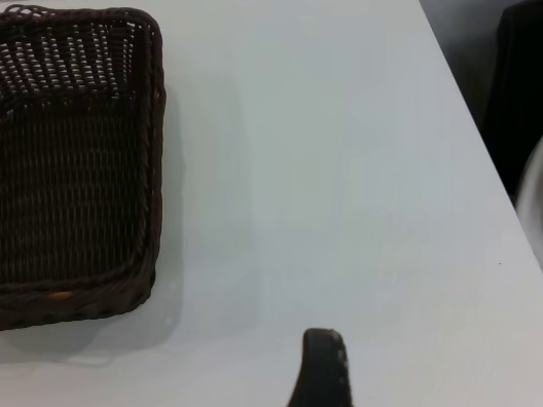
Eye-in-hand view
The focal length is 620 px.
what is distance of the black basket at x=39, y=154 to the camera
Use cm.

Roughly 59.5 cm from the viewpoint.

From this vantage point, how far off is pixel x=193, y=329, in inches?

19.7 in from the camera.

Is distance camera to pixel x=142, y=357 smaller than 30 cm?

no

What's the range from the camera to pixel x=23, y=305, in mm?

Pixel x=23, y=305 sits about 422 mm away.

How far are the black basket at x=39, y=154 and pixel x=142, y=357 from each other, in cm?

About 23.4 cm, straight-line.

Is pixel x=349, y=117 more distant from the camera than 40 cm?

yes

